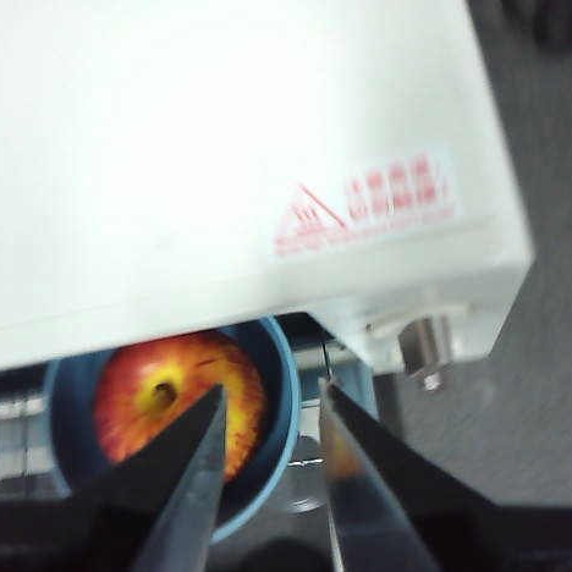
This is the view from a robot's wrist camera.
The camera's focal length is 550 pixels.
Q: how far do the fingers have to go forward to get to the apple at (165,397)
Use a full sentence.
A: Depth-wise, along the approach, the apple at (165,397) lies in front of the fingers by 3.2 inches.
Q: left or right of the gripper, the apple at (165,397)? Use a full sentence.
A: In the photo, the apple at (165,397) is found to the left of the gripper.
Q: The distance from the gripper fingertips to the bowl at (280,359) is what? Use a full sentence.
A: The bowl at (280,359) sits 4.2 inches from the gripper's fingertips.
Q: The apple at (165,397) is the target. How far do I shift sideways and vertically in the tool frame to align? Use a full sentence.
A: The sideways and vertical offset from the gripper's axis to the apple at (165,397) is 1.8 inches left and 2.0 inches down.
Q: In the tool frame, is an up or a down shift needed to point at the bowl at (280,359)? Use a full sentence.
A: In the tool frame, pointing straight at the bowl at (280,359) requires the gripper to move down.
